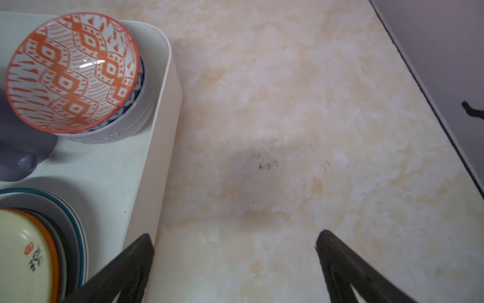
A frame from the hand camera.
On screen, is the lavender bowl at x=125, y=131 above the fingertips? Yes.
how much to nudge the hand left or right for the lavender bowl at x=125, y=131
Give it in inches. 4.5 in to the left.
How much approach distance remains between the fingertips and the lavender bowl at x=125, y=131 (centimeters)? About 10.5 cm.
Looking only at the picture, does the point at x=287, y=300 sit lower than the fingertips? Yes.
